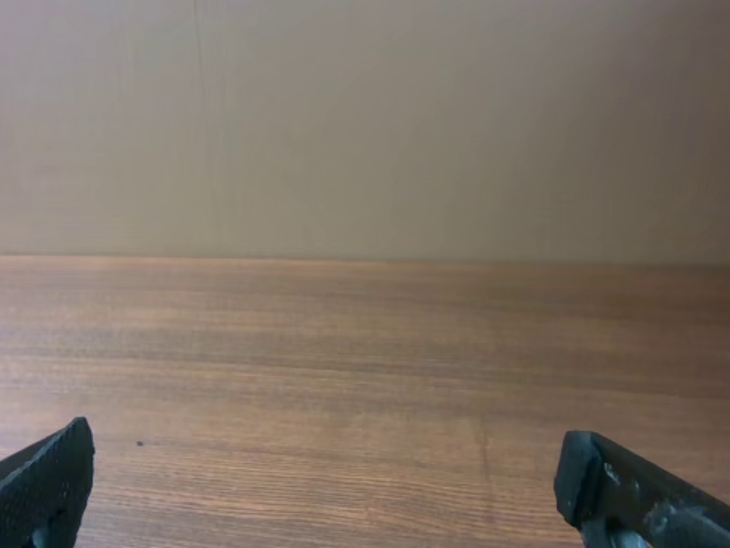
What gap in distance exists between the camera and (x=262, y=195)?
610mm

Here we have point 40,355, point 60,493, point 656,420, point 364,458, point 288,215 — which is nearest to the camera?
point 60,493

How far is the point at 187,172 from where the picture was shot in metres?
0.601

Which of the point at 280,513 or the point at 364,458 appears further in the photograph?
the point at 364,458

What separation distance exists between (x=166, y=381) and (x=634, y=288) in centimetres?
50.0

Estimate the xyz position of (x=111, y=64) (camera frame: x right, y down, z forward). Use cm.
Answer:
(-29.3, -24.2, 54.8)

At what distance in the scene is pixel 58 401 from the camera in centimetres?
38.4

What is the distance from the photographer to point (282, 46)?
0.534m

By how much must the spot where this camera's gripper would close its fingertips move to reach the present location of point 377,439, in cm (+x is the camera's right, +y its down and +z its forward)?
(1.5, 8.3, 26.0)

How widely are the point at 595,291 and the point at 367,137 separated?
0.308 metres

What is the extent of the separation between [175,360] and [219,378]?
2.11 inches

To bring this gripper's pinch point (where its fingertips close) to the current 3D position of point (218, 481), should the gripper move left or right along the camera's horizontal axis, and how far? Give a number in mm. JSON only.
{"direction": "left", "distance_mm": 90}

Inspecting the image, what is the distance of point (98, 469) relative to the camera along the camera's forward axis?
32.3 centimetres

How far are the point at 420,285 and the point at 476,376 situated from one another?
168mm

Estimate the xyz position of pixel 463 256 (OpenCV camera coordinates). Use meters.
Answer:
(0.123, -0.022, 0.633)

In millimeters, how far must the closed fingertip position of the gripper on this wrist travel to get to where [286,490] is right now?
246

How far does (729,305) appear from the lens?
530 millimetres

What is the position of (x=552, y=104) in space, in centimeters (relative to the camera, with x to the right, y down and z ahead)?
(20.4, -18.5, 55.0)

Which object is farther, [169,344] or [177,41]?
[177,41]

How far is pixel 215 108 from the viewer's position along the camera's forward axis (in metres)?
0.565

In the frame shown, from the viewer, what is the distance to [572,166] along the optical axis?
57.9cm

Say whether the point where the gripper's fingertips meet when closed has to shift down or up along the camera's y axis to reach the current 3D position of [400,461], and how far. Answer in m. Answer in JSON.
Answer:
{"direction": "down", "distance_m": 0.092}

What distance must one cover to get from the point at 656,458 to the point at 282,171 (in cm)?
46.3

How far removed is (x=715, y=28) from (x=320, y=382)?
0.523 m

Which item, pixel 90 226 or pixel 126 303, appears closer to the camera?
pixel 126 303

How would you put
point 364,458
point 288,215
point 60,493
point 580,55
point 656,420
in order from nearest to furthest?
1. point 60,493
2. point 364,458
3. point 656,420
4. point 580,55
5. point 288,215

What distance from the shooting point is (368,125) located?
0.568 meters
